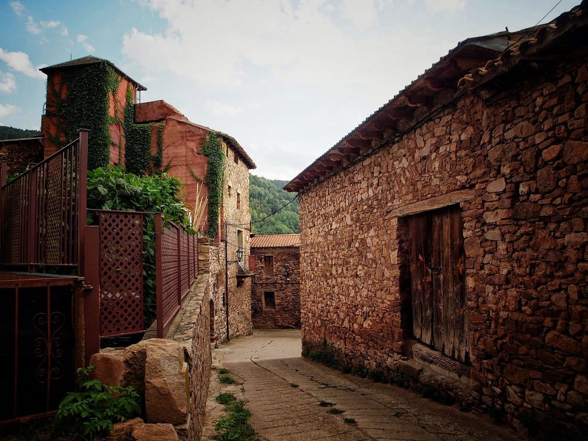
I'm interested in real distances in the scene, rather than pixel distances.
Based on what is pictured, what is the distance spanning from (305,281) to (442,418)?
605cm

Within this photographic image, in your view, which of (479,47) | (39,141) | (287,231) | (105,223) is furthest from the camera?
(287,231)

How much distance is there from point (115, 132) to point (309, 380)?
12861mm

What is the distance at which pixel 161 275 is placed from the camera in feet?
11.3

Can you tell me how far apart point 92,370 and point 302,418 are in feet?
8.36

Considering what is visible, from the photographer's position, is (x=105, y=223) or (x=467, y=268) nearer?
(x=105, y=223)

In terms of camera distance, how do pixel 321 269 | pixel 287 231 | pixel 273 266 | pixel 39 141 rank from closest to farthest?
pixel 321 269 < pixel 39 141 < pixel 273 266 < pixel 287 231

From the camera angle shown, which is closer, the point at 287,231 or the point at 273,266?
the point at 273,266

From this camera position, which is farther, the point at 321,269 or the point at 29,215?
the point at 321,269

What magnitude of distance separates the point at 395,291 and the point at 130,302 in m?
3.94

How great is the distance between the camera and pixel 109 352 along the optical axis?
8.87 feet

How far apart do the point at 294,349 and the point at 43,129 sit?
41.1ft

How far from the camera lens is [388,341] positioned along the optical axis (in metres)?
6.06

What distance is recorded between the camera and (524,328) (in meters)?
3.64

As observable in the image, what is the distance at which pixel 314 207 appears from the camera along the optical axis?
959 cm

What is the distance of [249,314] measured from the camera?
71.3ft

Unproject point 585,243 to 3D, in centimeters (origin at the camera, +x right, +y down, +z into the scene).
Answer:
(232, 18, 313)

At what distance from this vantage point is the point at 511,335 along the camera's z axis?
12.4 feet

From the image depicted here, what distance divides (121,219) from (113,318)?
79 cm

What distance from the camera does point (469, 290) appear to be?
14.3 feet

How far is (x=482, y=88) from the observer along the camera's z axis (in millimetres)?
3959

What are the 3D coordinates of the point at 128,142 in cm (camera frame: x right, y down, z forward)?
(-670, -315, 1594)

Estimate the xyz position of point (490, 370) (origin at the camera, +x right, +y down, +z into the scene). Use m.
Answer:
(2.01, 1.53, 4.03)
